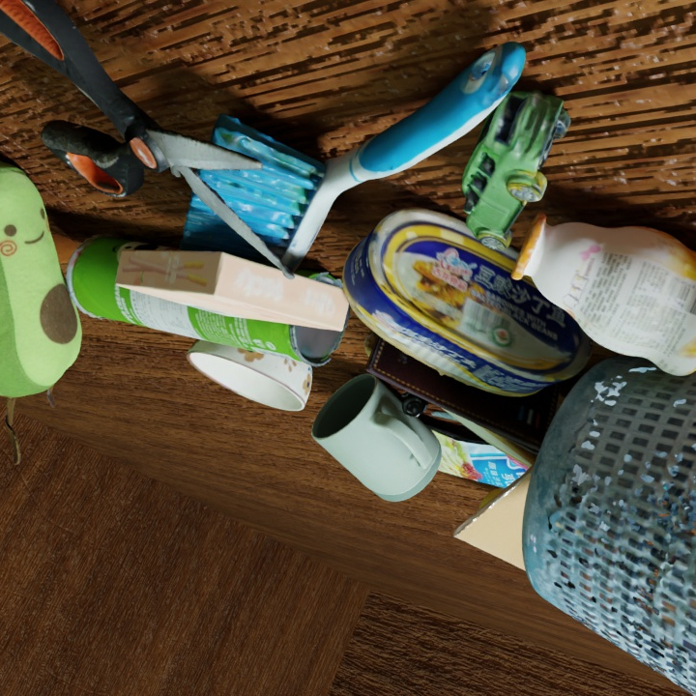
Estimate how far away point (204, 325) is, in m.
0.657
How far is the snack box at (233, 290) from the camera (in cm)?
54.8
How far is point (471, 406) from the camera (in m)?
0.656
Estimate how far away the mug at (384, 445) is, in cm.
83.6
